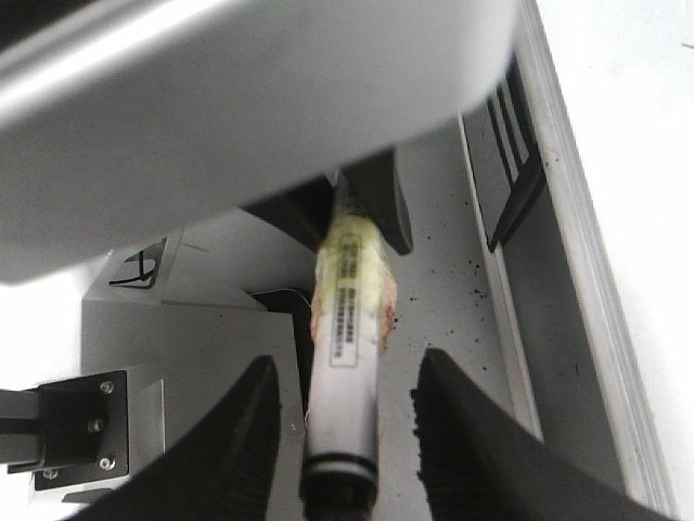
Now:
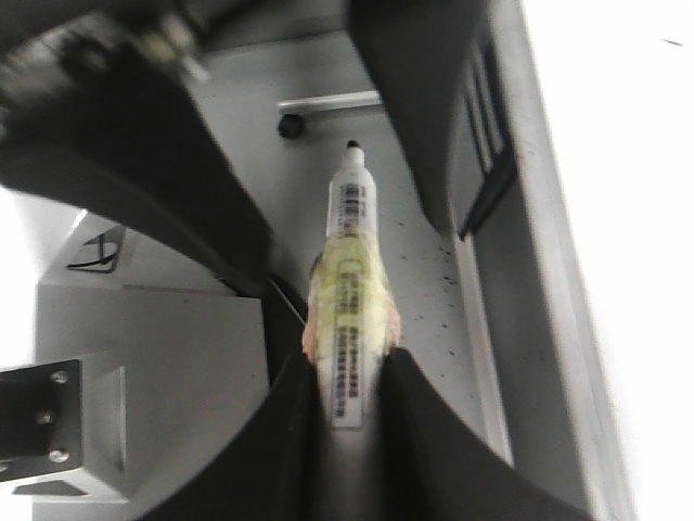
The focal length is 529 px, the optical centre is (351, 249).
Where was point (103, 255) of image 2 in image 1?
[143, 272]
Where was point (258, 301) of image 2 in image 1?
[289, 316]
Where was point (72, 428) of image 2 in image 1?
[118, 436]
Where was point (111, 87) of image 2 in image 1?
moved
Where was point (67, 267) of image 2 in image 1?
[109, 283]
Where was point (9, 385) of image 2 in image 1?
[60, 395]
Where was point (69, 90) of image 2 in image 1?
moved
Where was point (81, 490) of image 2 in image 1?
hidden
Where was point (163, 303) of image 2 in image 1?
[199, 318]
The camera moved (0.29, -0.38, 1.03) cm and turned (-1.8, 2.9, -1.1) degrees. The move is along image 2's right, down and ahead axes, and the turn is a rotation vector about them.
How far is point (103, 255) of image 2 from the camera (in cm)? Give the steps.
Match in image 1: (143, 272)
Lens distortion: small
Without the rotation = (143, 272) rotated by (1.8, -2.9, 1.1) degrees = (111, 251)
Parallax in x = 111 − 103 = 8 px, too small to triangulate
Depth ≈ 53.5 cm
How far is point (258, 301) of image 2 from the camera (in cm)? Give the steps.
Match in image 1: (289, 316)
Lens distortion: small
Without the rotation = (289, 316) rotated by (1.8, -2.9, 1.1) degrees = (261, 298)
Parallax in x = 261 − 258 = 3 px, too small to triangulate
Depth ≈ 94.5 cm
